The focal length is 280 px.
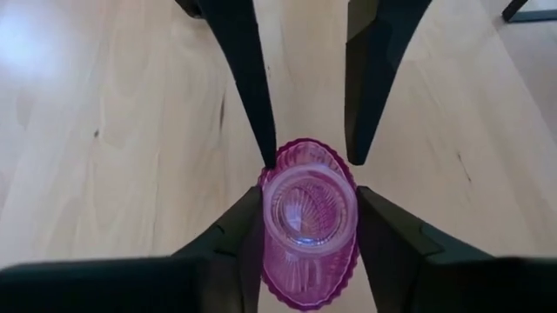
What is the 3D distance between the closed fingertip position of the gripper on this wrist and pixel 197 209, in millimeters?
83

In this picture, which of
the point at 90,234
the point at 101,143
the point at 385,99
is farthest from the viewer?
the point at 101,143

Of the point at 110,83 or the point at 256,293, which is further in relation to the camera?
the point at 110,83

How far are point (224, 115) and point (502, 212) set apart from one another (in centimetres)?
18.6

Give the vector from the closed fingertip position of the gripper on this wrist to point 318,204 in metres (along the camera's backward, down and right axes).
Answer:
(0.007, -0.001, 0.004)

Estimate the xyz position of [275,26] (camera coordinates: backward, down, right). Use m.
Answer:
(-0.224, -0.103, -0.002)

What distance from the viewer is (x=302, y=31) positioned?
22.2 cm

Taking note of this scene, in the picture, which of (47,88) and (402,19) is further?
(47,88)

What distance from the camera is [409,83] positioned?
0.676 ft

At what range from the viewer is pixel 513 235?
0.546 feet

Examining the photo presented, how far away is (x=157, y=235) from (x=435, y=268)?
0.147 meters

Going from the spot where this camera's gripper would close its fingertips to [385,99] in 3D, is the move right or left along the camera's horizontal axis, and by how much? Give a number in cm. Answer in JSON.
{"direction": "right", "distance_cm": 2.6}

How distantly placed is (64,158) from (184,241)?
9.6 centimetres

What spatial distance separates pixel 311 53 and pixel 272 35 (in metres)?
0.034

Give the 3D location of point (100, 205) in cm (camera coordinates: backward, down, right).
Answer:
(-16.7, 2.9, -10.5)

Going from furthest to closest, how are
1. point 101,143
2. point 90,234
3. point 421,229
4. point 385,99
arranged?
point 101,143 > point 90,234 > point 385,99 > point 421,229

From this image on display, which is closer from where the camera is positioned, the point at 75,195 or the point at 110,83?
the point at 75,195

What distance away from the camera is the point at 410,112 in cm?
19.7

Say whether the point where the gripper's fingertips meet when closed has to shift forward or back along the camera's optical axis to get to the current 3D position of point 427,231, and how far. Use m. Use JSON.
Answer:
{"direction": "back", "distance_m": 0.038}

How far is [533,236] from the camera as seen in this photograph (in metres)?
0.167

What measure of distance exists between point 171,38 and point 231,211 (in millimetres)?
184

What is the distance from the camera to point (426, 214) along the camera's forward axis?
0.558ft

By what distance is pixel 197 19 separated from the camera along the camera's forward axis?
0.225m

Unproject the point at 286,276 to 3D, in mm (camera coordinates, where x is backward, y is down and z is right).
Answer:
(-97, 41, 3)

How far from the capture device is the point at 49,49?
21.0 cm

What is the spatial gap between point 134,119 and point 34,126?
0.214 ft

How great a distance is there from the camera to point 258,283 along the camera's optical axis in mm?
86
